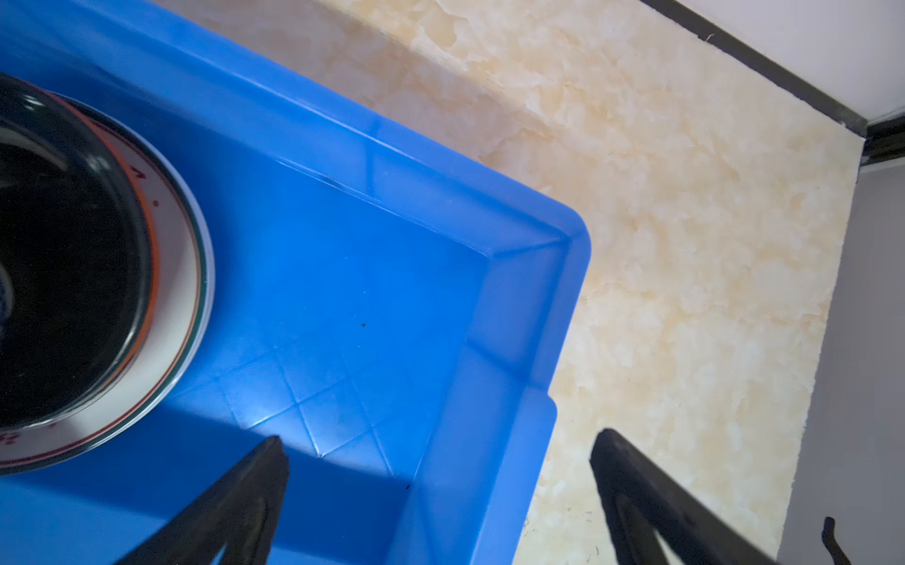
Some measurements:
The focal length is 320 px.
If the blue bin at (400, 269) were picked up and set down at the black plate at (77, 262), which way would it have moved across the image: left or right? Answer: Left
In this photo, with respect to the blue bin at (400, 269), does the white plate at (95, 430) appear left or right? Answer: Left
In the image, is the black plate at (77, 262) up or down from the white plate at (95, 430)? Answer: Up
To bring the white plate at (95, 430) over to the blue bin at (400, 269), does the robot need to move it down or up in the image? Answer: Up
